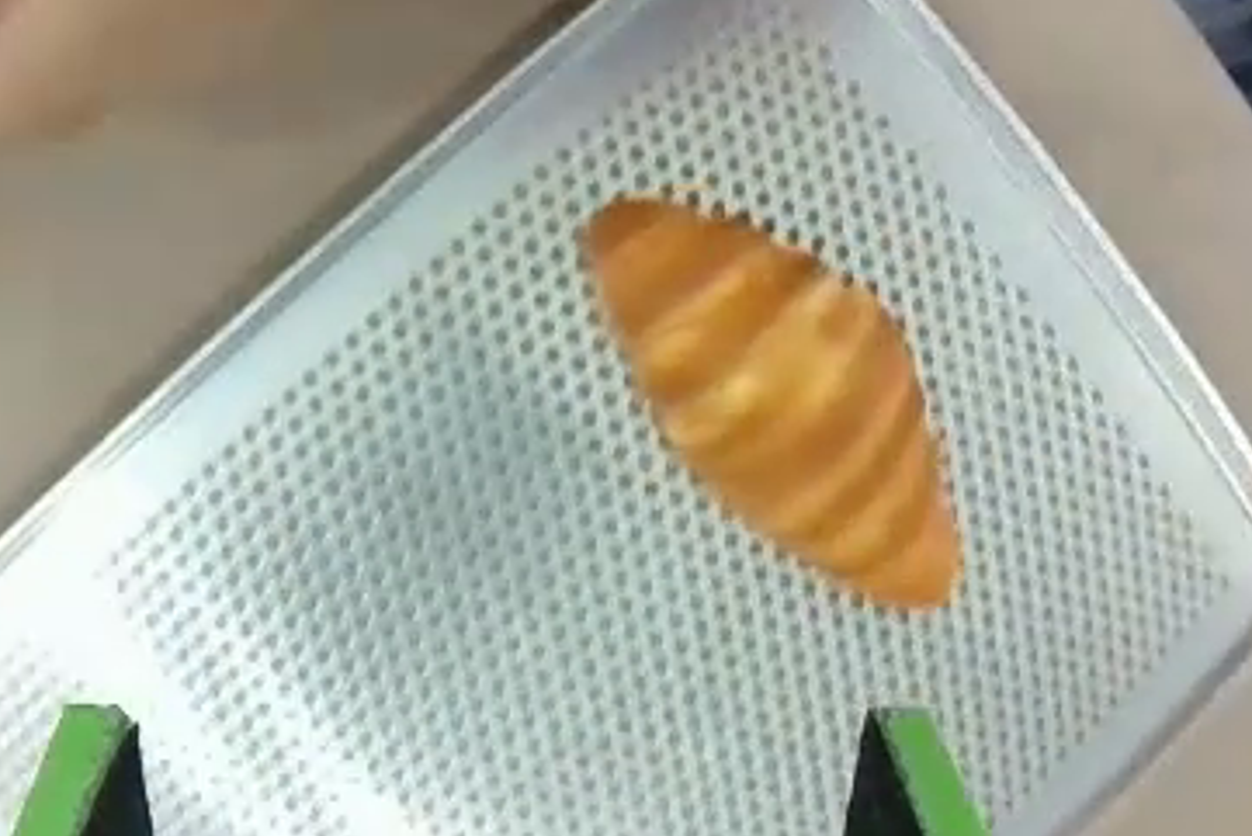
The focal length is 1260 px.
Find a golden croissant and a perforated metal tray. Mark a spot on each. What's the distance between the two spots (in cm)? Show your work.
Golden croissant: at (778, 397), depth: about 32.1 cm
Perforated metal tray: at (428, 674), depth: about 36.7 cm
Gap across the image: about 12.5 cm
Depth gap = 36.7 - 32.1 = 4.6 cm
Straight-line distance = sqrt(gap across the image^2 + depth gap^2) = sqrt(12.5^2 + 4.6^2) = 13.3 cm
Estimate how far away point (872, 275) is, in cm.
36.7
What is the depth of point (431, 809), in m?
0.369
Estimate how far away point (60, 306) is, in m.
0.360
